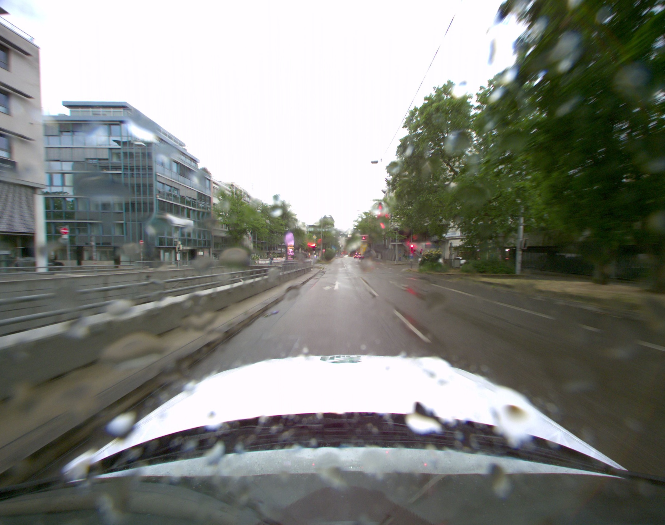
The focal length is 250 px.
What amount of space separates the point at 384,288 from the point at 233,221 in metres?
36.8

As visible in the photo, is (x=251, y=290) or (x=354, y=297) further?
(x=354, y=297)

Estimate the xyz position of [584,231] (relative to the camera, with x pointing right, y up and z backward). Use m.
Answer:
(10.06, 1.19, -10.14)

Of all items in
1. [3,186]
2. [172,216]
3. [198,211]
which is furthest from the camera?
[198,211]

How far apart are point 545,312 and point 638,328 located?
1773 millimetres

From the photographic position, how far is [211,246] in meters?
46.8

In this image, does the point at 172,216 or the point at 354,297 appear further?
the point at 172,216

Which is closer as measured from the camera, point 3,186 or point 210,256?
point 3,186

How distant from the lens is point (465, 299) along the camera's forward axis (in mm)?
9411

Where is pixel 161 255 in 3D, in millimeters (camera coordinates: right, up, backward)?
(-23896, 673, -33835)

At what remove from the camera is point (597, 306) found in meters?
7.29

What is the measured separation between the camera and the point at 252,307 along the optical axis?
7.04 m

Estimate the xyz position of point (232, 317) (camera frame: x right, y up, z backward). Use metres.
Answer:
(-2.42, -1.28, -5.77)

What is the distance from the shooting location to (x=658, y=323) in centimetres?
571

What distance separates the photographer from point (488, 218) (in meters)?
24.6

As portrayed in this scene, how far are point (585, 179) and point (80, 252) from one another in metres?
48.1

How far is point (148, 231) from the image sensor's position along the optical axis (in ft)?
104

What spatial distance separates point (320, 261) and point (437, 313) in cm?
5349

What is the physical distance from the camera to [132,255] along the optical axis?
1369 inches

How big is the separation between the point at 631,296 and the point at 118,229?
4517 centimetres

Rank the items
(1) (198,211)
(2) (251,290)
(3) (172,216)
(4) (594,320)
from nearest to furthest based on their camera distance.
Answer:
(4) (594,320) < (2) (251,290) < (3) (172,216) < (1) (198,211)

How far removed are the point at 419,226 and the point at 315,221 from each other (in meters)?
36.9

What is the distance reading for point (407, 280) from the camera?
16891 mm
